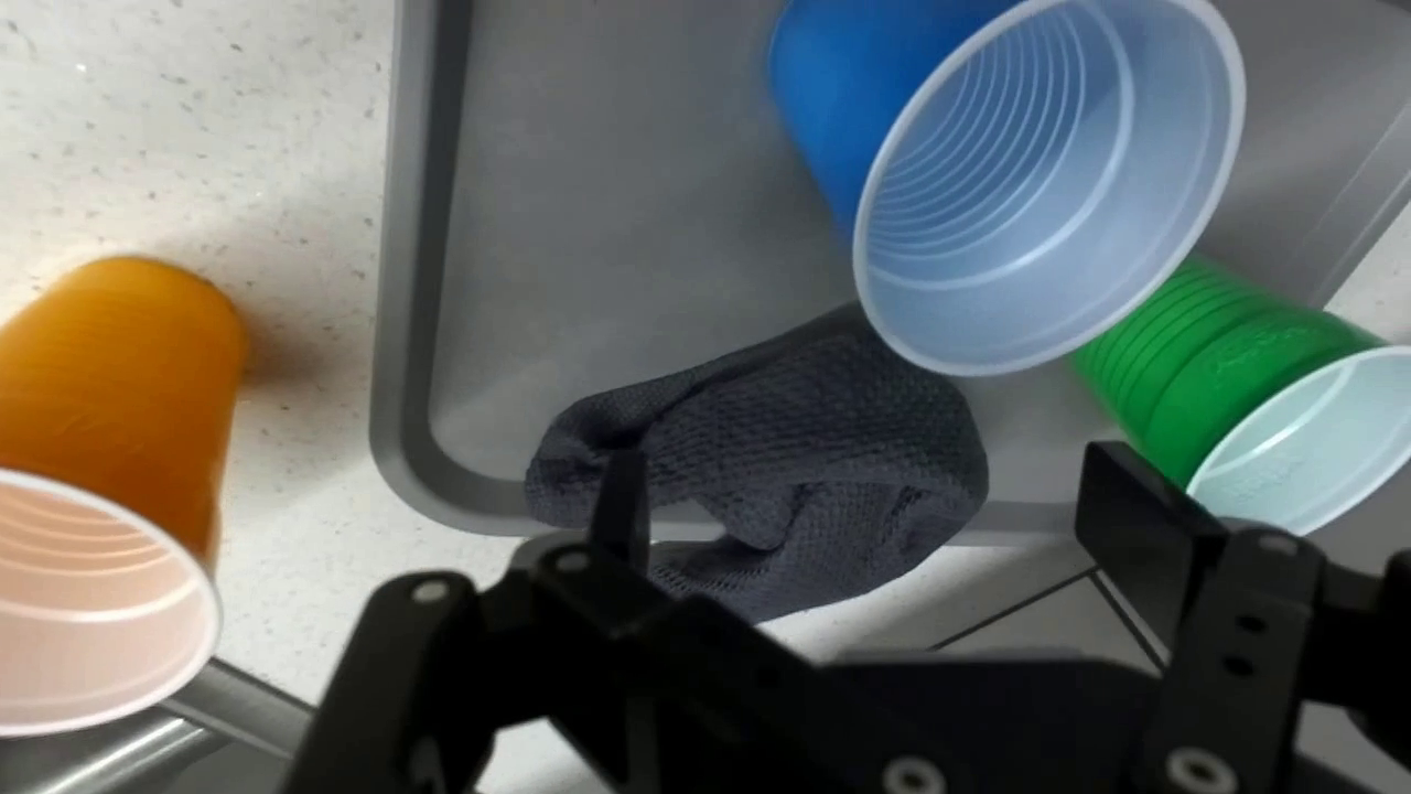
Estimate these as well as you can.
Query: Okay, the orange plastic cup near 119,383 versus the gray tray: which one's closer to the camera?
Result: the orange plastic cup
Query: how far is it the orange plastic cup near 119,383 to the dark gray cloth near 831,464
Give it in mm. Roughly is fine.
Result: 213mm
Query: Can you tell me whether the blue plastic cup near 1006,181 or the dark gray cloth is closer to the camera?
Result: the blue plastic cup
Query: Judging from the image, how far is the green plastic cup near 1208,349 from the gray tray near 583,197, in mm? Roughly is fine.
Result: 216mm
